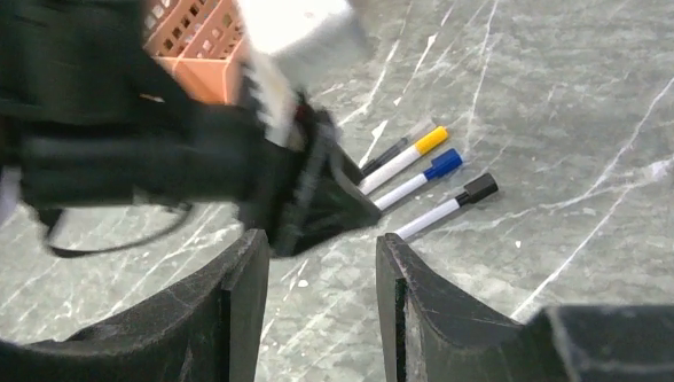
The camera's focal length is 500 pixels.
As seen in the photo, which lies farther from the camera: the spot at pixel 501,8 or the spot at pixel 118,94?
The spot at pixel 501,8
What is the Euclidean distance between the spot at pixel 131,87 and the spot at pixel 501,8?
40.6 cm
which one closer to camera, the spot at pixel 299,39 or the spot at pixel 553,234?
The spot at pixel 299,39
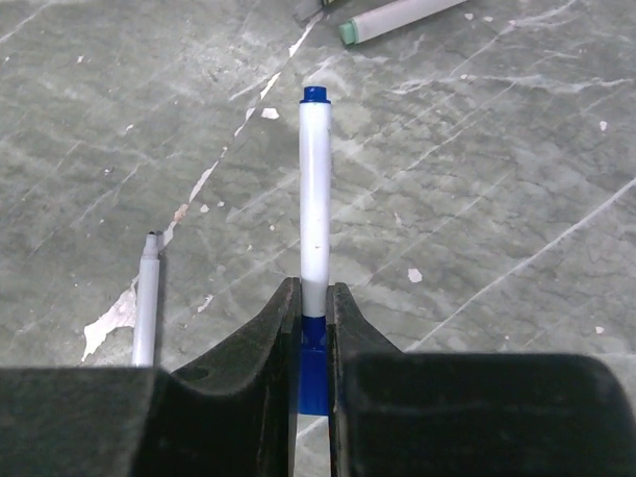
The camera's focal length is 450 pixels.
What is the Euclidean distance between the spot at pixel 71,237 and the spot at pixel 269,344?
18.0 cm
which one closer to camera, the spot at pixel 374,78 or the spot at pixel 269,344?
The spot at pixel 269,344
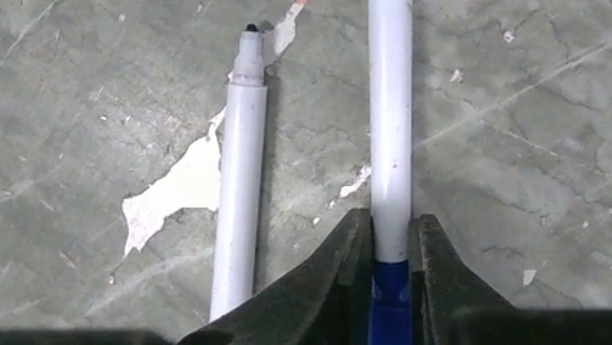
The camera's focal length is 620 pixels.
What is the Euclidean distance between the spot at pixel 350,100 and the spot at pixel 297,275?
5.6 cm
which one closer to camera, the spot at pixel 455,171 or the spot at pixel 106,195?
The spot at pixel 455,171
